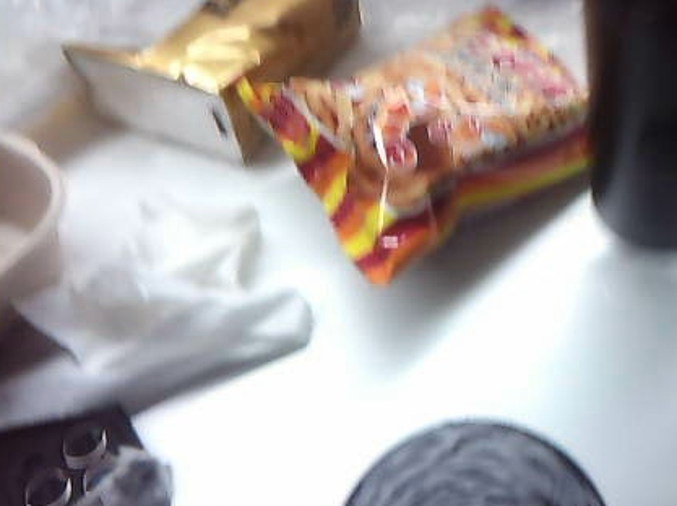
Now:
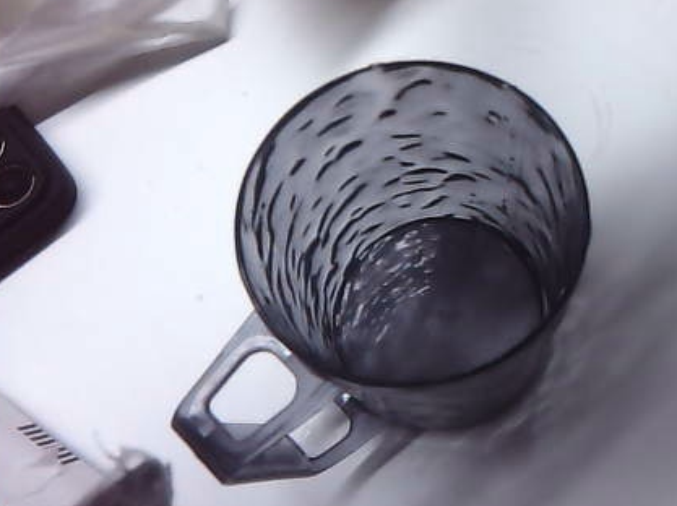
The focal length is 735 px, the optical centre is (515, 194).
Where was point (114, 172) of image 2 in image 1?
[194, 470]
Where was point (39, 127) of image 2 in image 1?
[134, 422]
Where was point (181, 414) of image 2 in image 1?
out of view
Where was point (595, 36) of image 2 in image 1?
[620, 356]
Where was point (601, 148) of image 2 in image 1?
[626, 465]
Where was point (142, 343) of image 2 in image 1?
out of view
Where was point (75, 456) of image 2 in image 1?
out of view
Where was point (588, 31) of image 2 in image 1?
[614, 351]
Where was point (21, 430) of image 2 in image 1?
out of view
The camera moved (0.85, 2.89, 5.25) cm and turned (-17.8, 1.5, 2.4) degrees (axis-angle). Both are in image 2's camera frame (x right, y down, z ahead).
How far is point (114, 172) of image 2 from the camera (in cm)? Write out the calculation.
Same point in image 1: (194, 470)
Lens distortion: small
Without the rotation = (194, 470) rotated by (17.8, -1.5, -2.4) degrees = (199, 244)
Disparity in x = 199 - 114 = 85 px
Pixels from centre = 199 - 515 = -316 px
Depth = (focal length * move right - pixels from centre * move ahead) / disparity = (735 * 0.85 - (-316) * 5.25) / 85 = (624.75 - (-1659)) / 85 = 2283.75 / 85 = 26.9 cm
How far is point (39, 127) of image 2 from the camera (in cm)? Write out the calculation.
Same point in image 1: (134, 422)
Lens distortion: small
Without the rotation = (134, 422) rotated by (17.8, -1.5, -2.4) degrees = (133, 204)
Disparity in x = 133 - 39 = 94 px
Pixels from centre = 133 - 515 = -382 px
Depth = (focal length * move right - pixels from centre * move ahead) / disparity = (735 * 0.85 - (-382) * 5.25) / 94 = (624.75 - (-2005.5)) / 94 = 2630.25 / 94 = 28.0 cm
